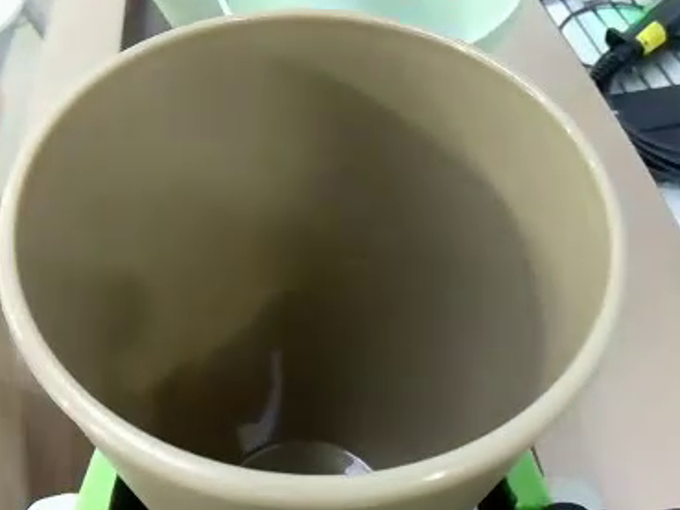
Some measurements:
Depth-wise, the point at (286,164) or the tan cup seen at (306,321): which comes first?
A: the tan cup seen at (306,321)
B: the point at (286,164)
B
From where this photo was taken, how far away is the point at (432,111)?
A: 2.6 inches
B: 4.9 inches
B
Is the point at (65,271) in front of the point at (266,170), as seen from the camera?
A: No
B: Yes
B
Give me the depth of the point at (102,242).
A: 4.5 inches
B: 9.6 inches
A
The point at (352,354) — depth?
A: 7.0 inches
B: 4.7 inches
A
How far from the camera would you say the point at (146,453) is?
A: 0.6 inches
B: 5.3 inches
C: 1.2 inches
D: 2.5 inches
D
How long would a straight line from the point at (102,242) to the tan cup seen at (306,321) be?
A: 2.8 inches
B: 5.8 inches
A
